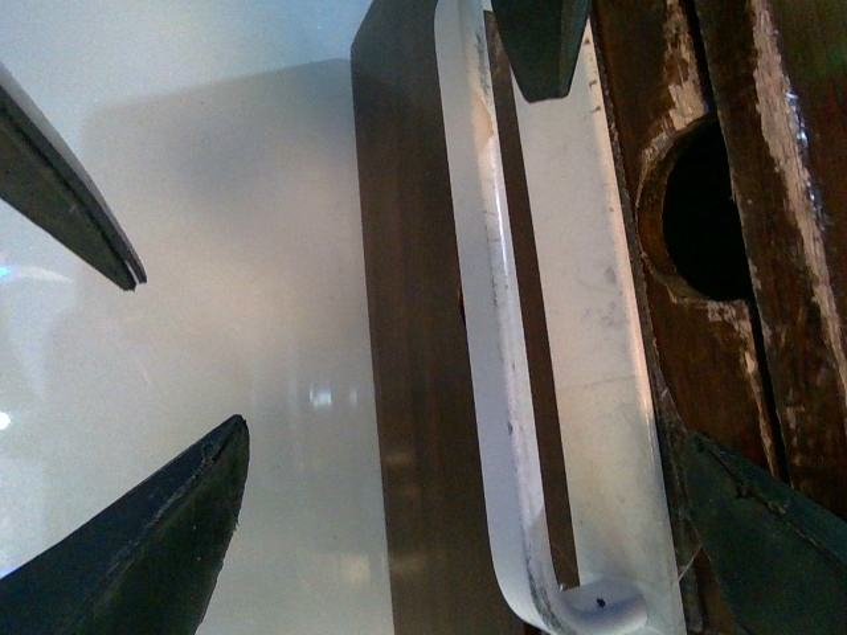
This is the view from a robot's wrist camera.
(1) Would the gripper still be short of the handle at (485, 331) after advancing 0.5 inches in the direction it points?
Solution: Yep
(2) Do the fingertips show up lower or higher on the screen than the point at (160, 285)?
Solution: Lower
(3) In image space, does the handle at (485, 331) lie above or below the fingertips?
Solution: Above
